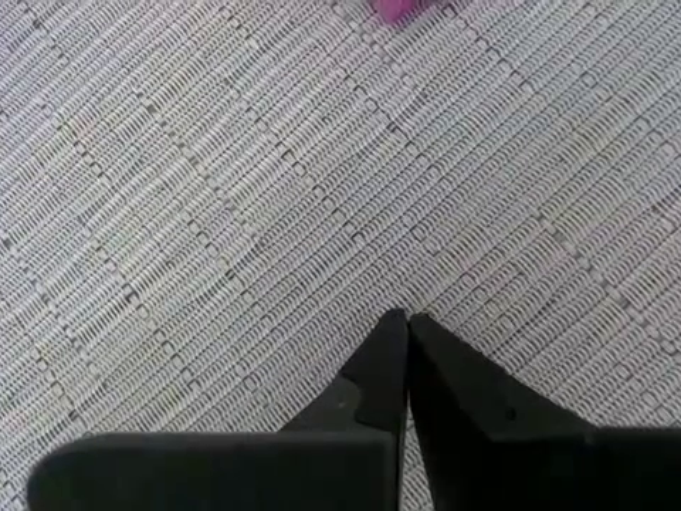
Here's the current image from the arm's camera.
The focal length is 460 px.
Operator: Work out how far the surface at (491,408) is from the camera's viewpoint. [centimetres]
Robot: approximately 6.3 centimetres
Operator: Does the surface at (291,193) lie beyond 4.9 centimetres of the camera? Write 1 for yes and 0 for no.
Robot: 1
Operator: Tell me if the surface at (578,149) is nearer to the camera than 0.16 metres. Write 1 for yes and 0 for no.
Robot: 1
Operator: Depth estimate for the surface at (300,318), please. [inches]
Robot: approximately 4.3 inches
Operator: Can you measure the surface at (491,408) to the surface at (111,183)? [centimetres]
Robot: approximately 10.4 centimetres
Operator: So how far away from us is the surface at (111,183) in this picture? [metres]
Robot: approximately 0.119 metres
